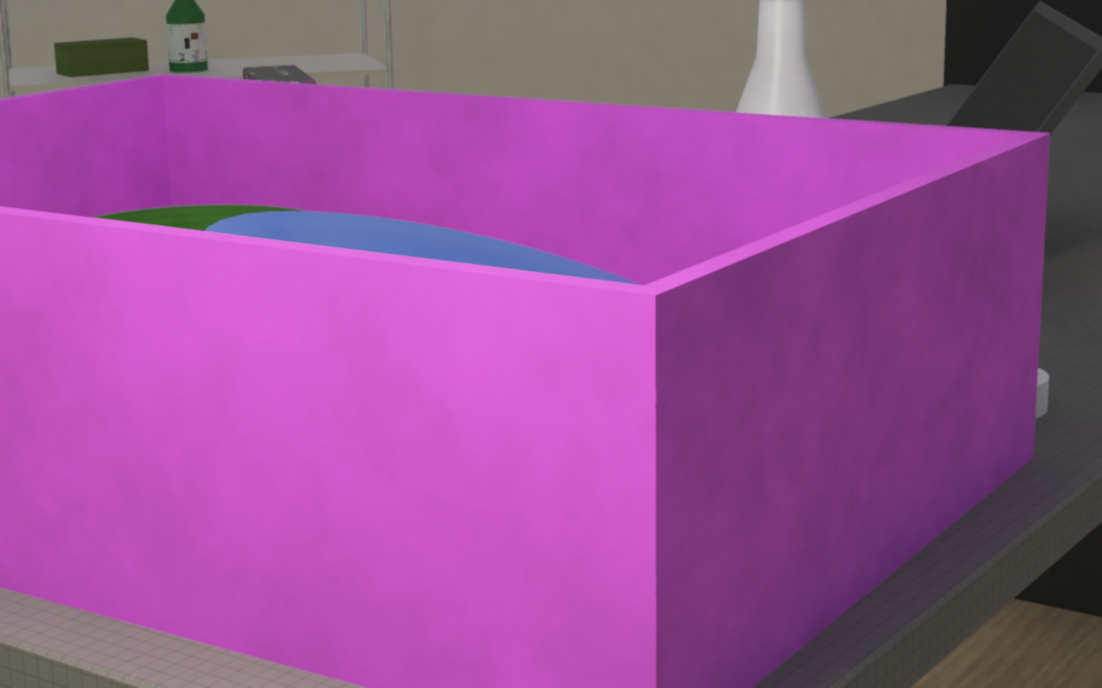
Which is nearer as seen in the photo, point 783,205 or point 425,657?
point 425,657

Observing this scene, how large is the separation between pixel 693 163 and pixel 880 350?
28.1cm

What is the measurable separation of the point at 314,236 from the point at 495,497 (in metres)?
0.294

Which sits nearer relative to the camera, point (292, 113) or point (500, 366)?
point (500, 366)

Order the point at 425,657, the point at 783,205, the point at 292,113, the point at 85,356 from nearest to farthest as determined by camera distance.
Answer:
1. the point at 425,657
2. the point at 85,356
3. the point at 783,205
4. the point at 292,113

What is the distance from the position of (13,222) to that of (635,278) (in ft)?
1.336

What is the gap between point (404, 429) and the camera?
0.696m

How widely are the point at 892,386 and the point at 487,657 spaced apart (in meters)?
0.226

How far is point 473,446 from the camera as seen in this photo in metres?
0.681

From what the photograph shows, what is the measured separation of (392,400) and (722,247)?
396mm

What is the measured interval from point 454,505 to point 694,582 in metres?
0.091

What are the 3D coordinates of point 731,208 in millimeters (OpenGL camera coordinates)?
(99, 74, -1046)

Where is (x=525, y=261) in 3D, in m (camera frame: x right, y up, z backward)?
(-0.013, 0.043, -0.984)

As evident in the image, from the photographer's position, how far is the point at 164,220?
119.0 centimetres

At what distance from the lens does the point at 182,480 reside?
2.509 feet

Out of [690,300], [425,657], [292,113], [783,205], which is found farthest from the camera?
[292,113]

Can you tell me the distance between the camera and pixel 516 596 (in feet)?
2.250

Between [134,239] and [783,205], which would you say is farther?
[783,205]

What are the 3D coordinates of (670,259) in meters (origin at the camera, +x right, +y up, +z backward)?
(0.067, 0.048, -1.074)

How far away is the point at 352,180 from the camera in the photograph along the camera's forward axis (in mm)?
1185

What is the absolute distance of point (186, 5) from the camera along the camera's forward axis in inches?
111.97

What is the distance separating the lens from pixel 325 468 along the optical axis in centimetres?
72.1

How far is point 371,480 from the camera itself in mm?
710
